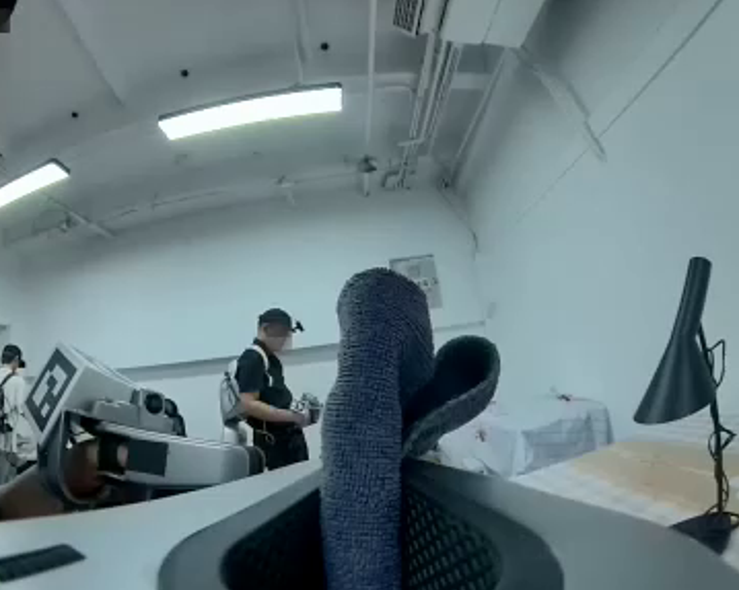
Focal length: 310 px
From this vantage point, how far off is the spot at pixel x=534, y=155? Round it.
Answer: 2.0 m
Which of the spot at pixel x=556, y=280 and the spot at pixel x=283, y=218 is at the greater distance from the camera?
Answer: the spot at pixel x=283, y=218
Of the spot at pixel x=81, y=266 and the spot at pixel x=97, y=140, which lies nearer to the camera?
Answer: the spot at pixel x=97, y=140
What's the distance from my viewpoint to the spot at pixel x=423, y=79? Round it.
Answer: 2.1 m
